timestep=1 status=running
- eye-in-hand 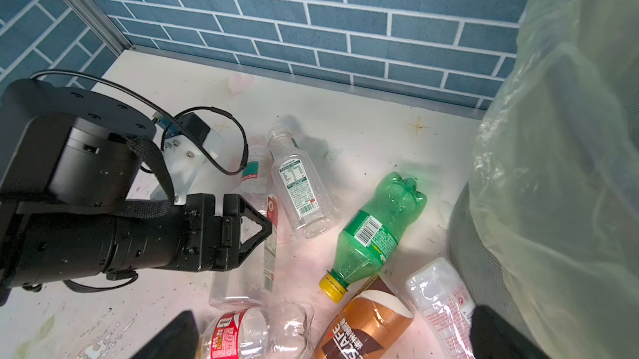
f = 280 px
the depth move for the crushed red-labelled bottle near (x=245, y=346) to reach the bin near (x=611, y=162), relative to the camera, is closer
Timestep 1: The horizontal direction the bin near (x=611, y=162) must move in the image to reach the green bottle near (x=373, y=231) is left.
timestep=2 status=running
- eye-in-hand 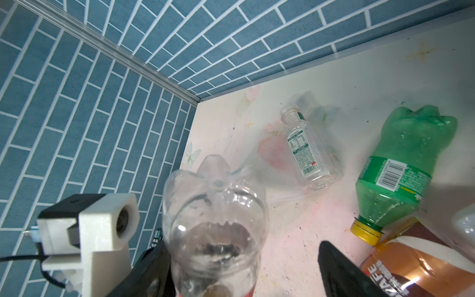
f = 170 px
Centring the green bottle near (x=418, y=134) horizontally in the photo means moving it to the left.
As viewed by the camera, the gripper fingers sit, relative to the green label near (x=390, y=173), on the left.
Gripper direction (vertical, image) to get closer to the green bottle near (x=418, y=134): up.
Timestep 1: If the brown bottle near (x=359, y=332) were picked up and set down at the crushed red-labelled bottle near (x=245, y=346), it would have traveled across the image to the left.
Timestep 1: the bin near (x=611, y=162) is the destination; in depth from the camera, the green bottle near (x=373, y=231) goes closer
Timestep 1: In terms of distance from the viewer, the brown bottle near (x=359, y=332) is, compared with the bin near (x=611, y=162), farther.
